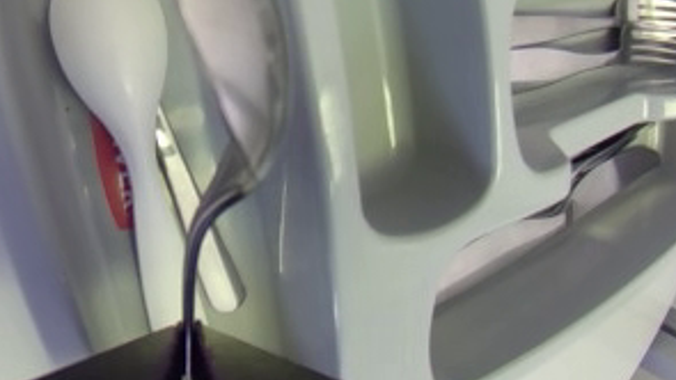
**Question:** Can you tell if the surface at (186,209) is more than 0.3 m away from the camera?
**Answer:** Nope.

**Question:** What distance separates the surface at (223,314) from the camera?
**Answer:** 14.5 cm.

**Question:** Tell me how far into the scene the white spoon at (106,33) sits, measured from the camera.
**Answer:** 10.4 cm.

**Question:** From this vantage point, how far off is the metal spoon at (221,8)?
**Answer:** 10.5 cm.

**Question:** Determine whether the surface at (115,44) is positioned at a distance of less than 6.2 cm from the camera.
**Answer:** Nope.

